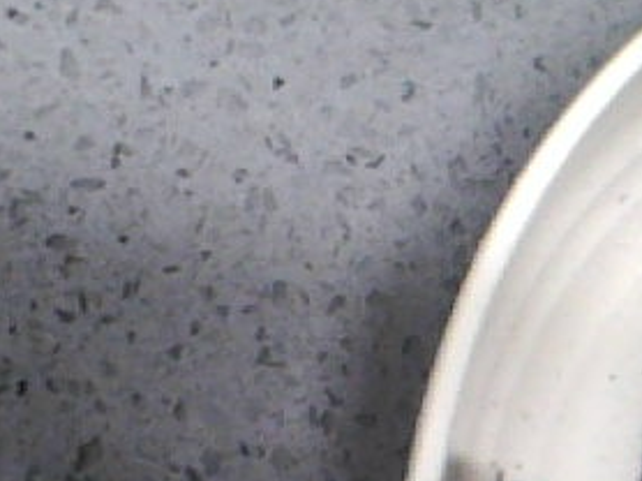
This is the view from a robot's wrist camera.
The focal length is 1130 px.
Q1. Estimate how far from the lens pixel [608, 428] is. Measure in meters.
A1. ~0.151 metres

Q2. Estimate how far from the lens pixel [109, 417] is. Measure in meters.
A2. ~0.132 metres

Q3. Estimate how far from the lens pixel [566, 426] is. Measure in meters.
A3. ~0.148 metres

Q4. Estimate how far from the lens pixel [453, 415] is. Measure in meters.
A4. ~0.116 metres

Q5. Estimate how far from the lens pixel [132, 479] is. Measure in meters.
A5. ~0.131 metres

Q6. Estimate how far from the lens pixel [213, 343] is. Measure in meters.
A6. ~0.138 metres

